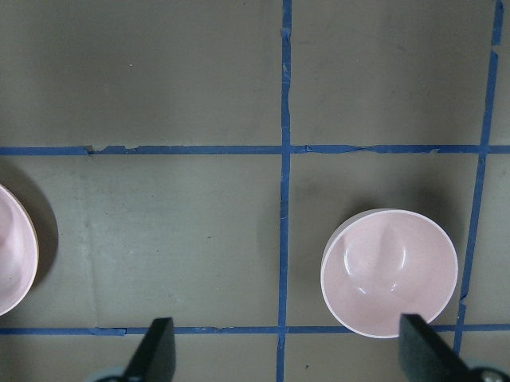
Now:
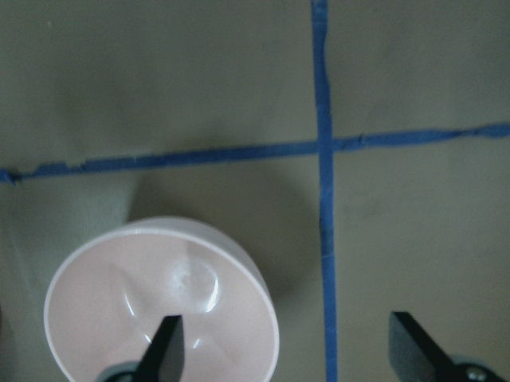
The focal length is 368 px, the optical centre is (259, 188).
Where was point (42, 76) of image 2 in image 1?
[122, 92]
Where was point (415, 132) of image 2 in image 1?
[337, 145]
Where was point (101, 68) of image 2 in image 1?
[159, 92]
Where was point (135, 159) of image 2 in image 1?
[171, 147]
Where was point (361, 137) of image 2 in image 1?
[306, 146]
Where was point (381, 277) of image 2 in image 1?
[315, 234]
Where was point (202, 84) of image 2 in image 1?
[218, 107]
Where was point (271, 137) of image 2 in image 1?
[255, 141]
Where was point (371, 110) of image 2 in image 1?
[313, 131]
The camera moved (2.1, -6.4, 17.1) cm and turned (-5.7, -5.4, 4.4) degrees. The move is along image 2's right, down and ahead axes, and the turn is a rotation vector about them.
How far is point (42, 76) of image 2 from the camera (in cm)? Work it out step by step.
Same point in image 1: (122, 92)
Lens distortion: small
Corrected for the turn = (122, 92) rotated by (5.7, 5.4, -4.4) degrees = (149, 65)
Parallax in x = 149 - 42 = 107 px
Pixels from centre = 149 - 259 = -110 px
Depth = (focal length × move right - pixels from centre × move ahead) / parallax = (368 × 2.1 - (-110) × 17.1) / 107 = (772.8 - (-1881)) / 107 = 2653.8 / 107 = 24.8 cm
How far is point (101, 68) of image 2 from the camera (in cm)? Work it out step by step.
Same point in image 1: (159, 92)
Lens distortion: small
Corrected for the turn = (159, 92) rotated by (5.7, 5.4, -4.4) degrees = (185, 61)
Parallax in x = 185 - 101 = 84 px
Pixels from centre = 185 - 259 = -74 px
Depth = (focal length × move right - pixels from centre × move ahead) / parallax = (368 × 2.1 - (-74) × 17.1) / 84 = (772.8 - (-1265.4)) / 84 = 2038.2 / 84 = 24.3 cm
